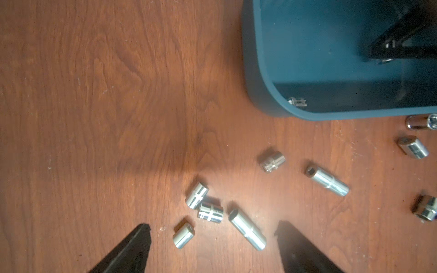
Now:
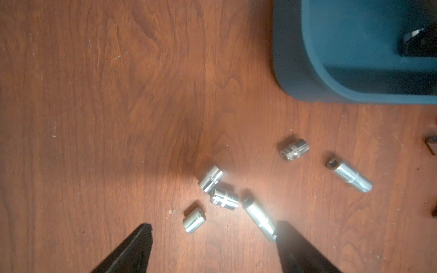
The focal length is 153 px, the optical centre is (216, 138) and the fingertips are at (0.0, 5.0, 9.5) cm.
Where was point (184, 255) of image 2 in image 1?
[177, 269]
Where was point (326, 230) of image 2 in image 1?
[311, 234]
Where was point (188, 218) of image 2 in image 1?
[178, 234]
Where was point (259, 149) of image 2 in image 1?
[240, 163]
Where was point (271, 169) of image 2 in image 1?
[254, 181]
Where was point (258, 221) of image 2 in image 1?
[243, 231]
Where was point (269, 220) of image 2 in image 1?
[254, 230]
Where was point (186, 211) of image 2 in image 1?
[176, 227]
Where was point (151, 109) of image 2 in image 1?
[137, 135]
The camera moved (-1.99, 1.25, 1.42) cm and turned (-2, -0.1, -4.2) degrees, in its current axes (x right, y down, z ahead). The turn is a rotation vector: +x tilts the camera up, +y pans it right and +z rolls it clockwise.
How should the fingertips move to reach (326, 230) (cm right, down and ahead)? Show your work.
Match in image 1: (311, 234)
Lens distortion: small
Without the rotation = (311, 234) rotated by (2, 0.1, 4.2) degrees = (302, 233)
Shift in x = 302 − 326 = -24 px
Pixels from centre = 302 − 216 = 86 px
Depth = (focal length × move right − pixels from centre × move ahead) ÷ shift = (153 × (-1.99) − 86 × 1.42) ÷ (-24) = (-304.47 − 122.12) ÷ (-24) = -426.59 ÷ (-24) = 17.8 cm
Right of the camera ≈ 12.9 cm
Down from the camera ≈ 10.0 cm
Offset = (right, down, depth) − fingertips = (12.9, 10.0, 17.8) − (0.0, 5.0, 9.5) = (12.9, 5.0, 8.3) cm
Between the fingers? no
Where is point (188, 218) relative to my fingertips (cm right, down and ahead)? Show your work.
Match in image 1: (178, 234)
Lens distortion: small
Without the rotation = (178, 234) rotated by (2, 0.1, 4.2) degrees = (172, 224)
Shift in x = 172 − 188 = -16 px
Pixels from centre = 172 − 216 = -44 px
Depth = (focal length × move right − pixels from centre × move ahead) ÷ shift = (153 × (-1.99) − (-44) × 1.42) ÷ (-16) = (-304.47 − (-62.48)) ÷ (-16) = -241.99 ÷ (-16) = 15.1 cm
Right of the camera ≈ -2.7 cm
Down from the camera ≈ 7.4 cm
Offset = (right, down, depth) − fingertips = (-2.7, 7.4, 15.1) − (0.0, 5.0, 9.5) = (-2.7, 2.4, 5.6) cm
Between the fingers? no
